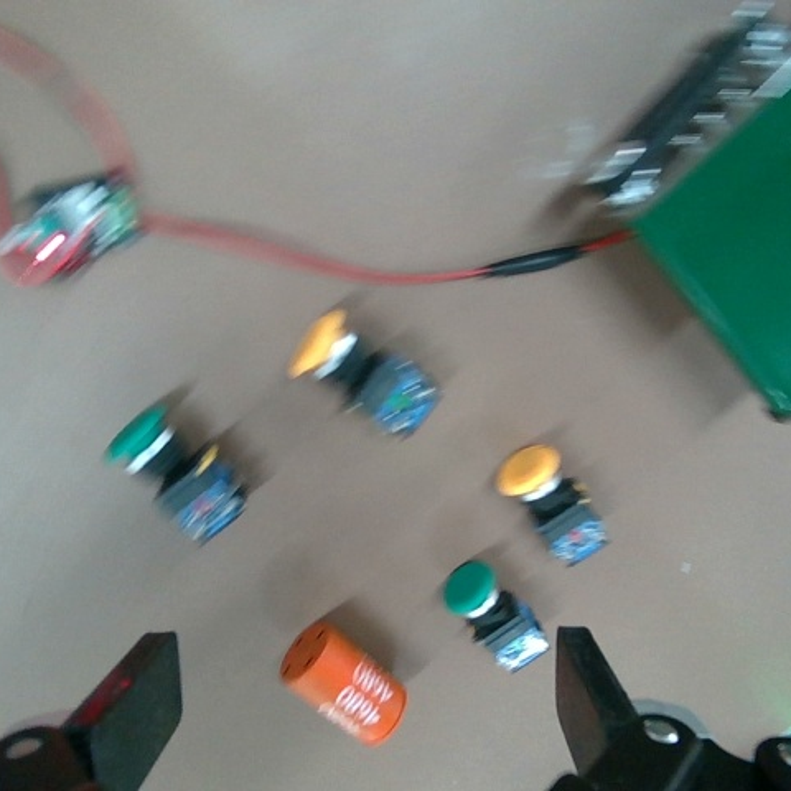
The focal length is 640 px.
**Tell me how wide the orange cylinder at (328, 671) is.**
A gripper closing on the orange cylinder at (328, 671) needs an opening of about 1.8 in.

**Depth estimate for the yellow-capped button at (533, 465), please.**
From the lens, the yellow-capped button at (533, 465) is about 15.5 in away.

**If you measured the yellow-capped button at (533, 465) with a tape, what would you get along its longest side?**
The longest side of the yellow-capped button at (533, 465) is approximately 1.7 in.

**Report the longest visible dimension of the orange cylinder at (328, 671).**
The longest side of the orange cylinder at (328, 671) is approximately 3.5 in.

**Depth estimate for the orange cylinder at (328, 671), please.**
Along the camera's viewing axis, the orange cylinder at (328, 671) is 16.0 in out.

